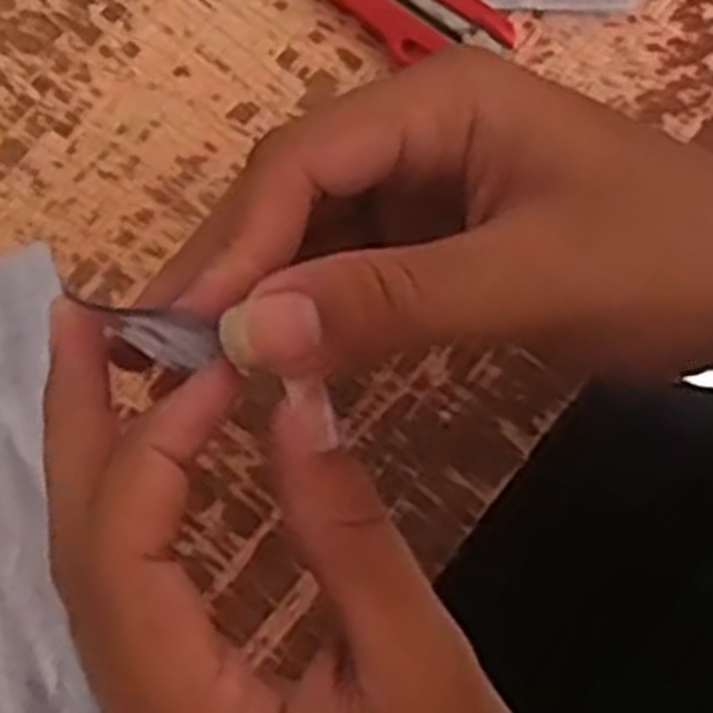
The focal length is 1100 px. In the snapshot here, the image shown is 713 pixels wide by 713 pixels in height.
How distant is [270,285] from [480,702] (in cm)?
9.9

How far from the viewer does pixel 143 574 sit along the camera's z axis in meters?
0.220

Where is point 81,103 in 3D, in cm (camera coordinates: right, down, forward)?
(-9.5, -8.7, 36.7)

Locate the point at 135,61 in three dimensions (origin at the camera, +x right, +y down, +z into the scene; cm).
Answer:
(-7.7, -10.3, 37.1)

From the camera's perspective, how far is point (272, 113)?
0.372 m

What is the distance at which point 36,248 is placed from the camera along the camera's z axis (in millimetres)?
356

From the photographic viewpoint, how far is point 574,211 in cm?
24.0

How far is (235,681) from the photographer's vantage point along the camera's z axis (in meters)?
0.223

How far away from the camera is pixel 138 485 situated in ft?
0.739

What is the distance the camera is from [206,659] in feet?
0.724

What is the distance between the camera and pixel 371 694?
0.239 meters

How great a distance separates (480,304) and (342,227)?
6.7cm

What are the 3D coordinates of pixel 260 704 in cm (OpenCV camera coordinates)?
(-1.9, 6.6, 22.3)

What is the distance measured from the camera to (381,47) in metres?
0.374
